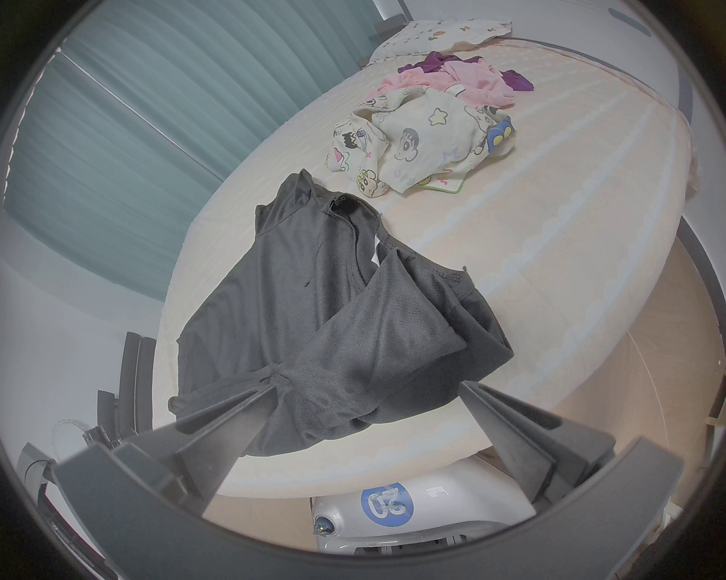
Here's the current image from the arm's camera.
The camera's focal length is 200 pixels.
Prompt: From this vantage point, how far off is pixel (222, 218)? A rough figure will do. Spell it out.
Response: Twenty-three inches.

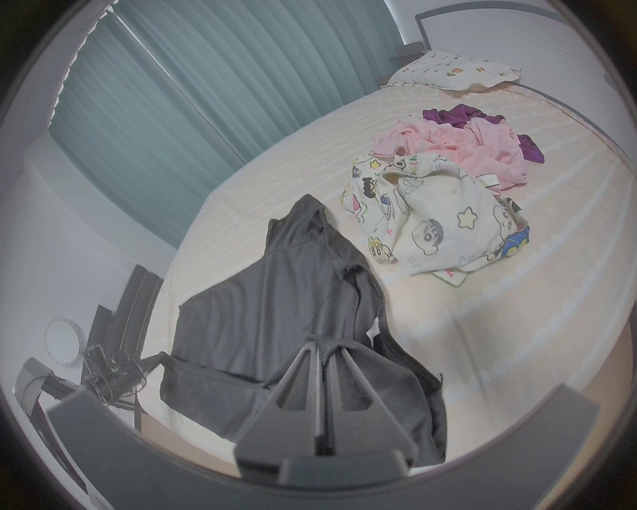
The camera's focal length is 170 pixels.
Prompt: From this vantage point, how far off is pixel (427, 298)? A rough figure will do. Spell it out.
Response: Seven inches.

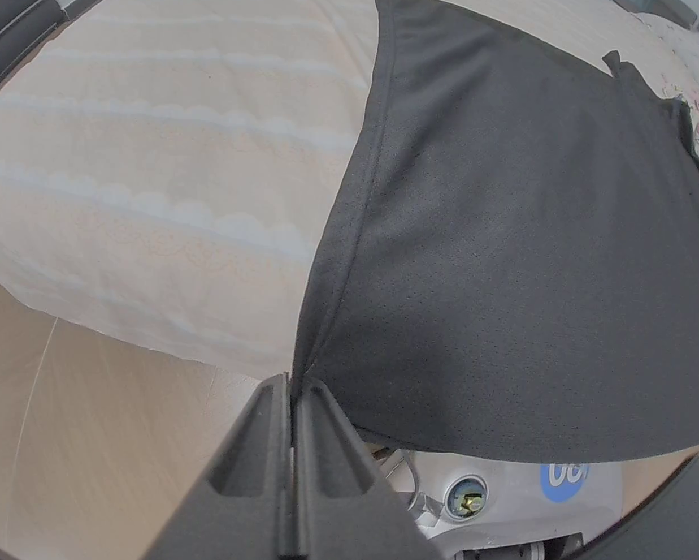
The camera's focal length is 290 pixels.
Prompt: From this vantage point, how far off is pixel (277, 200)? A rough figure will do. Spell it out.
Response: Six inches.

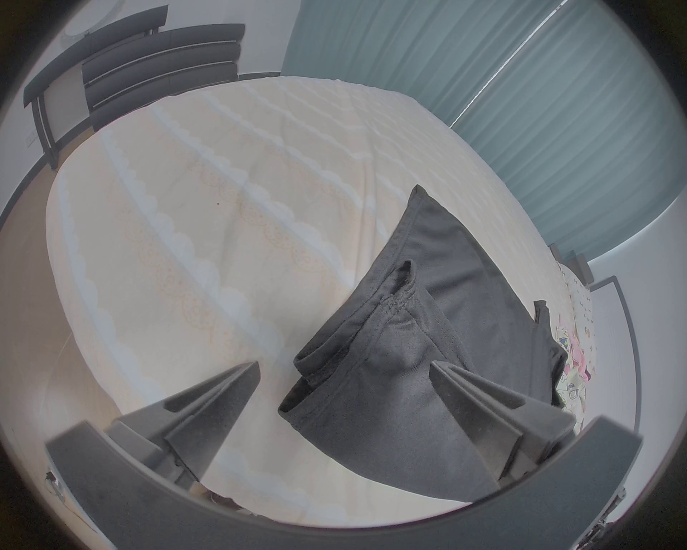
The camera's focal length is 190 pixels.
Prompt: From this vantage point, how far off is pixel (389, 206)? A rough figure will do. Spell it out.
Response: Eight inches.

